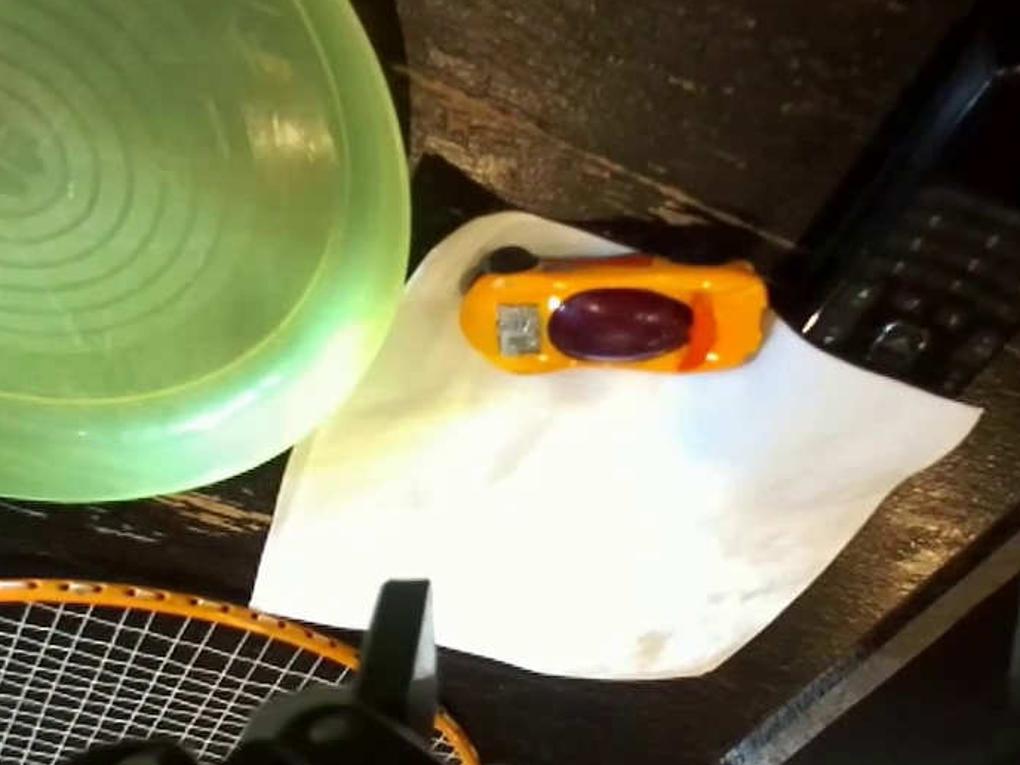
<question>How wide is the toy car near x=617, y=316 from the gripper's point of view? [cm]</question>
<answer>Around 2.7 cm, I'd say.</answer>
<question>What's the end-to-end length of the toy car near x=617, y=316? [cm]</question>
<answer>close to 7.4 cm</answer>
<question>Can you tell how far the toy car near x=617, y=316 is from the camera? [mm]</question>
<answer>Roughly 262 mm.</answer>
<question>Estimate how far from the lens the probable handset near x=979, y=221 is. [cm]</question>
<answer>Close to 24.2 cm.</answer>
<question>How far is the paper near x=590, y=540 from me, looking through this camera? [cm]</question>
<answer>Estimated at 32.6 cm.</answer>
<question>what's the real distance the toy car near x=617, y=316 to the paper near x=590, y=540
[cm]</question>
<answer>Estimated: 8.6 cm.</answer>
